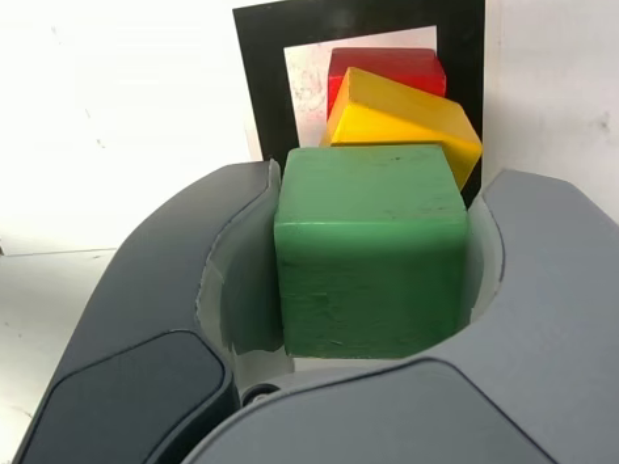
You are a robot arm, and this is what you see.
Input: What's the camera depth reading for the spot at x=33, y=278, in mm?
Output: 290mm
Input: What's the camera depth reading for the spot at x=46, y=117, in mm?
Output: 234mm
Input: What's the camera depth reading for the spot at x=110, y=455, in mm?
Output: 60mm
Input: What's the camera depth reading for the spot at x=76, y=392, in mm?
Output: 67mm
